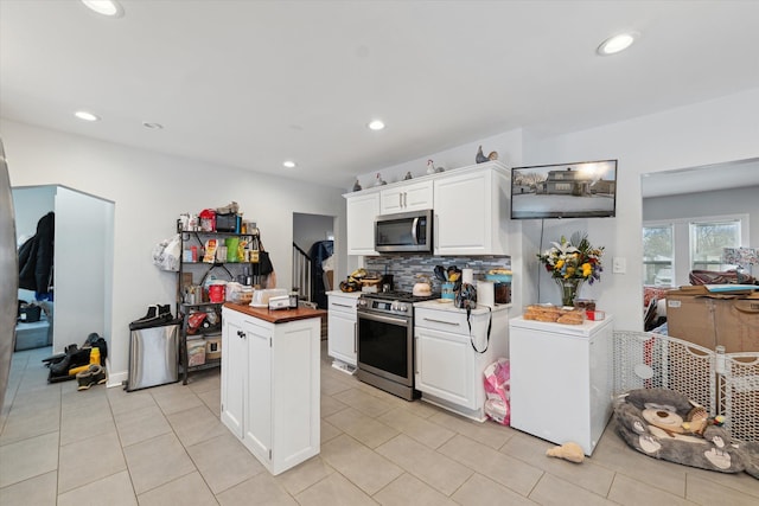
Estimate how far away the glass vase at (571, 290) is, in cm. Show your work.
Edges: (569, 278), (569, 306)
Physical span ≈ 22.8 cm
Apparent span = 306 − 278 = 28 px
Focal length ≈ 330 px
Depth = focal length × physical span / apparent span = 330 × 22.8 / 28 = 268.7 cm
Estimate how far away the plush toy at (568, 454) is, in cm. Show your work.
Edges: (547, 449), (585, 459)
Physical span ≈ 24.8 cm
Apparent span = √((585 − 547)² + (459 − 449)²) = 39 px
Depth = focal length × physical span / apparent span = 330 × 24.8 / 39 = 209.8 cm
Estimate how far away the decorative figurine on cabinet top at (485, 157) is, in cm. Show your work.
Edges: (475, 155), (498, 155)
Physical span ≈ 20.3 cm
Apparent span = 498 − 475 = 23 px
Depth = focal length × physical span / apparent span = 330 × 20.3 / 23 = 291.3 cm
